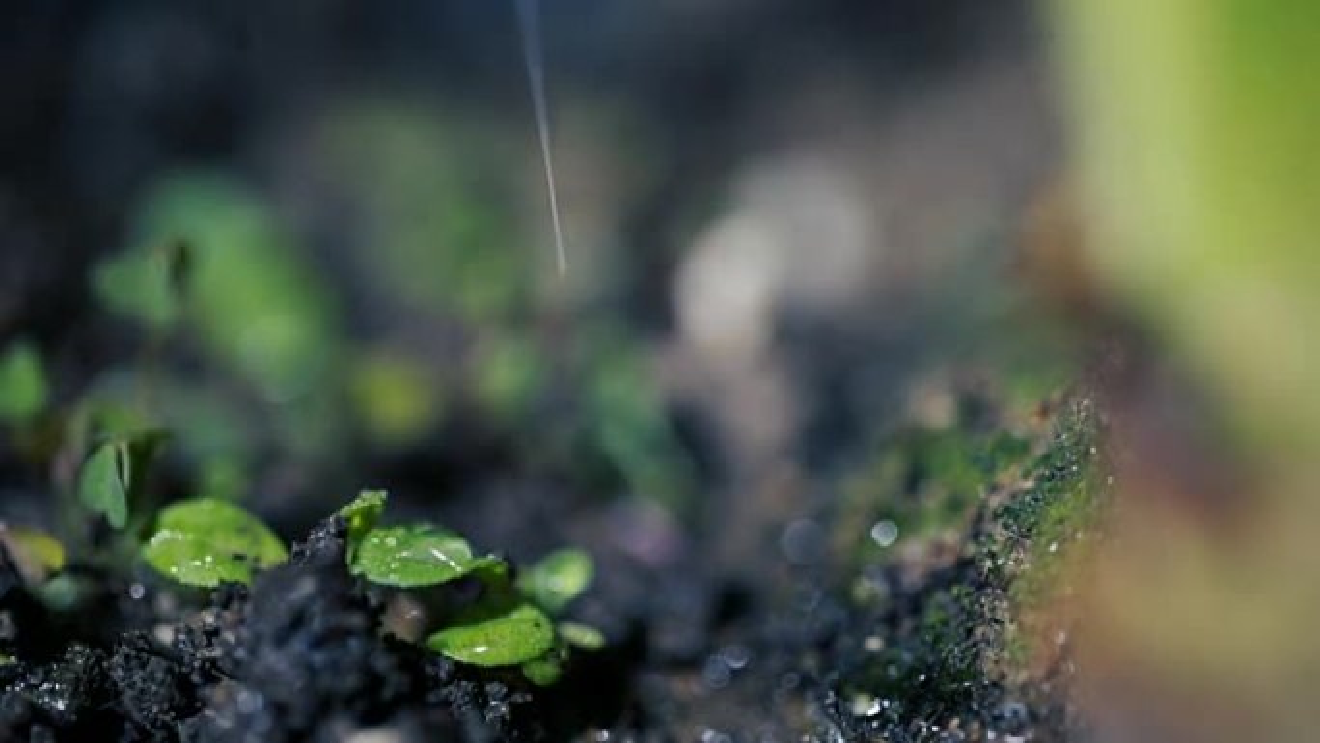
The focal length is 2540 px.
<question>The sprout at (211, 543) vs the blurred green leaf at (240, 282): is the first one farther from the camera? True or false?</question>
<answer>False.</answer>
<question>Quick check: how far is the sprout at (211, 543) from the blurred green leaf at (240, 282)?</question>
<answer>6 centimeters.</answer>
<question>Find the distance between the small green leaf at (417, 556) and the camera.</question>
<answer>13 centimeters.</answer>
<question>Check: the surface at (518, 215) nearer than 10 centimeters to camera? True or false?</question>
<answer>False.</answer>
